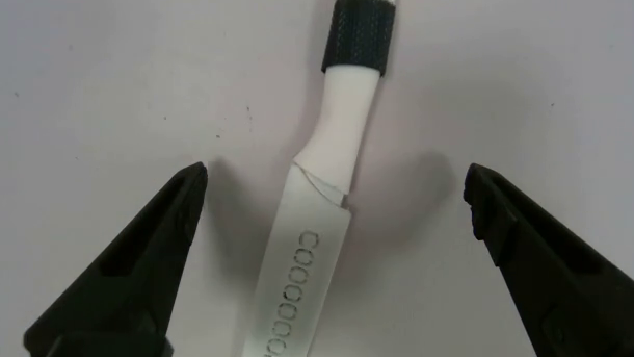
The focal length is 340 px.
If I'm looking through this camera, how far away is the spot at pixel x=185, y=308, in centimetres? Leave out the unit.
13.4

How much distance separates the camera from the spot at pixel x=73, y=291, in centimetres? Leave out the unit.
7.0

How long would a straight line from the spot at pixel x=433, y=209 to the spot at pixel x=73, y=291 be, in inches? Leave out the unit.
4.7

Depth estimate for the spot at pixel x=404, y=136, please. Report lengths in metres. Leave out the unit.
0.134

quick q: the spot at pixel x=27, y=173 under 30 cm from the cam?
Yes

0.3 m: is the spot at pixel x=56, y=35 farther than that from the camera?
No

